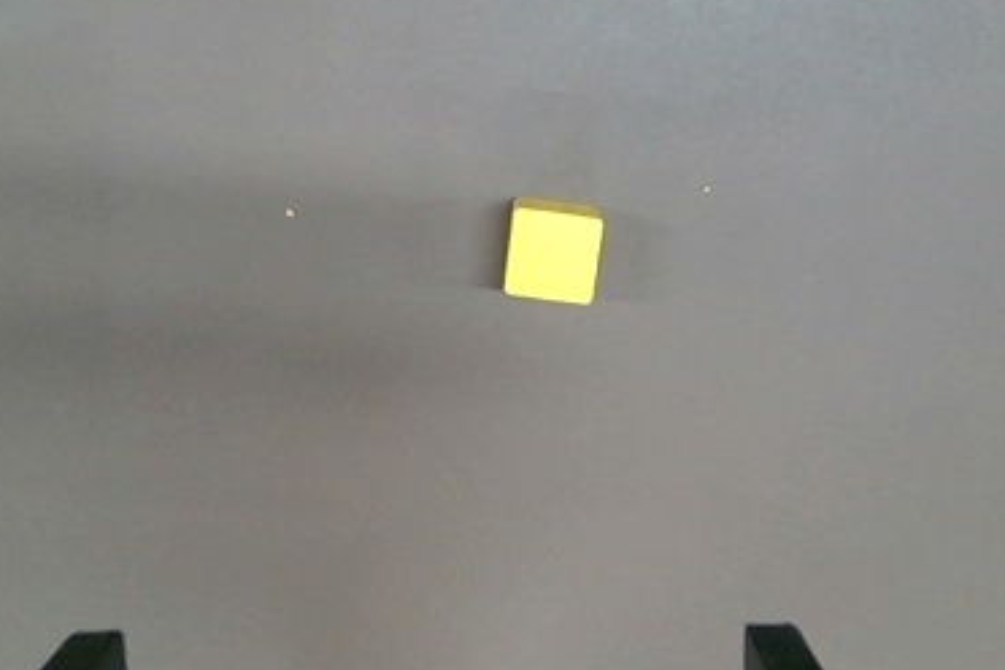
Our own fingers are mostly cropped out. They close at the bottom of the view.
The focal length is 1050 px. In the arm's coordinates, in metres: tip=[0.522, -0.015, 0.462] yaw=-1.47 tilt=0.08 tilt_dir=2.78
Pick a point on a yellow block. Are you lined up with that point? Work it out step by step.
Yellow block: pixel (557, 236)
Going straight down, the gripper lands at: (507, 223)
Error right in the image ≈ 0.029 m
Error up in the image ≈ 0.000 m
Image right, in the arm's axes = (cos(yaw), sin(yaw)) = (cos(-1.47), sin(-1.47)) = (0.101, -0.995)
Image up, in the arm's axes = (-sin(yaw), cos(yaw)) = (0.995, 0.101)
Move = error right * image right + error up * image up = 0.029 * (0.101, -0.995) + 0.000 * (0.995, 0.101) = (0.003, -0.029) m
Target = tip + move = (0.522, -0.015) + (0.003, -0.029) = (0.525, -0.044) m
Length of the move = sqrt(0.003^2 + (-0.029)^2) = 0.029 m
Lined up (within 0.02 m)? 0.029 >= 0.02, so no
